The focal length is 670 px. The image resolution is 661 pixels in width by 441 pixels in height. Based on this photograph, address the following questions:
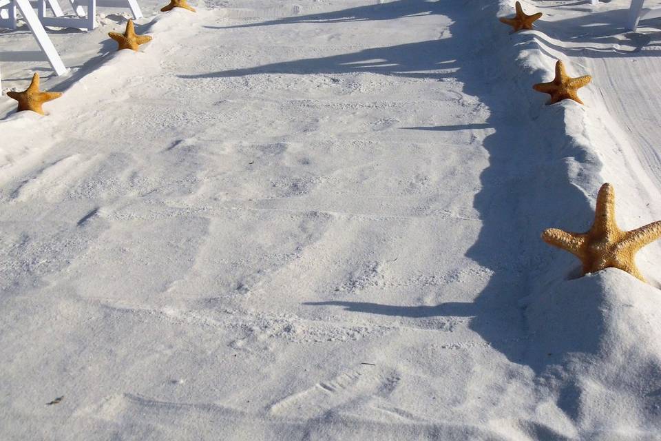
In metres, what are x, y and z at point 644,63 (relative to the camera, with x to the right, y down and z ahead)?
(2.96, -1.49, 6.36)

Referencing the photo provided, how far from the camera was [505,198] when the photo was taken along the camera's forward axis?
3.95 metres

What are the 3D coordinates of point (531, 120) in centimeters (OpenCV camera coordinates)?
(147, -74, 495)

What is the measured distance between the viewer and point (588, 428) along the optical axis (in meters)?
2.25

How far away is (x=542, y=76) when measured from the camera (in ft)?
17.7

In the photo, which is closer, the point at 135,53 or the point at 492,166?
the point at 492,166

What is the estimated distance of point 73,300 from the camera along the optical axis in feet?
10.2

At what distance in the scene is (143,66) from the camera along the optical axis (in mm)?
6535

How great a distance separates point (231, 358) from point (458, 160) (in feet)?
7.57

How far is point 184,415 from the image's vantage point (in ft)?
7.88

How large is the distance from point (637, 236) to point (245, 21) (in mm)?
6530

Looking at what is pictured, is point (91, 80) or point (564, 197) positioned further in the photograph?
point (91, 80)

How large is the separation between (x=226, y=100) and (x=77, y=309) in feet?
9.79

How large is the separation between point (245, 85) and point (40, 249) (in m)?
2.91

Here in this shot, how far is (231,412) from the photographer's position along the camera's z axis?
2410mm

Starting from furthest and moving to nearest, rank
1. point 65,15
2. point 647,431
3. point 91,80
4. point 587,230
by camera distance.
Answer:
point 65,15 → point 91,80 → point 587,230 → point 647,431

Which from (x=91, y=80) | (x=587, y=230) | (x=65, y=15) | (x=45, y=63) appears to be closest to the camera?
(x=587, y=230)

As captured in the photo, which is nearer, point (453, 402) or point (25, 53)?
point (453, 402)

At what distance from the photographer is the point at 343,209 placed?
12.6ft

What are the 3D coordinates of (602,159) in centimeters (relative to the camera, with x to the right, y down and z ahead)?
(163, -37, 404)

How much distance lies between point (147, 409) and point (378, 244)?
151cm

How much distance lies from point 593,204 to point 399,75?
3008 millimetres

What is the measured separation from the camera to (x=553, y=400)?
94.5 inches
